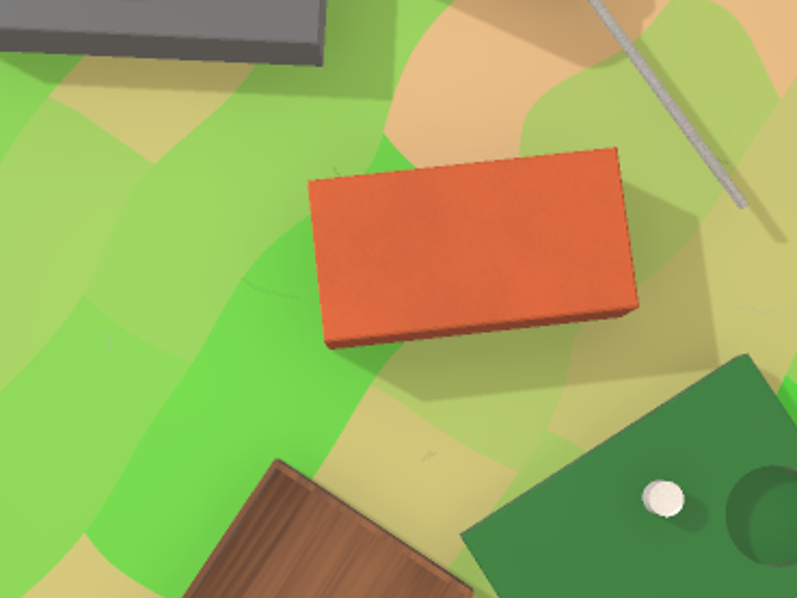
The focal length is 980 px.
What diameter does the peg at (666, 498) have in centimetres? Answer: roughly 0.9 cm
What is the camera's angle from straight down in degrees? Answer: roughly 9 degrees
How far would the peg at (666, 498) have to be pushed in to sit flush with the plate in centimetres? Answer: roughly 0.7 cm
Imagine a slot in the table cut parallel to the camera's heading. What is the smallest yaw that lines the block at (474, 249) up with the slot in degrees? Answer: roughly 81 degrees
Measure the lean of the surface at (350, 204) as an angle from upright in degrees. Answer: roughly 90 degrees
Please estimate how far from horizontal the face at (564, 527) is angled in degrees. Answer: roughly 0 degrees
